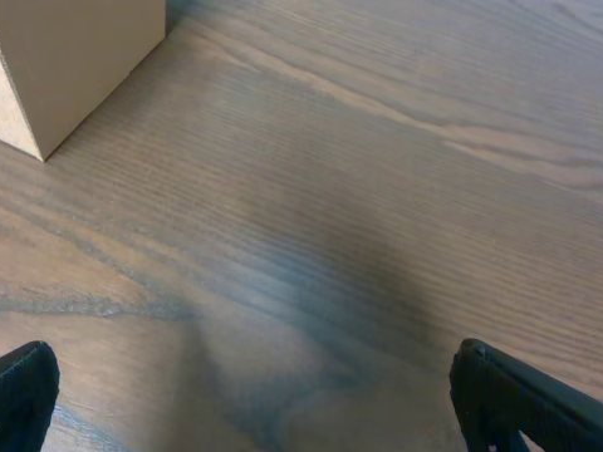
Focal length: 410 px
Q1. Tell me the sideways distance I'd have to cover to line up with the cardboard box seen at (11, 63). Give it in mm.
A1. Left 102 mm.

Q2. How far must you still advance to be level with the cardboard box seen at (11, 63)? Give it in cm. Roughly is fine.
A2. 11 cm.

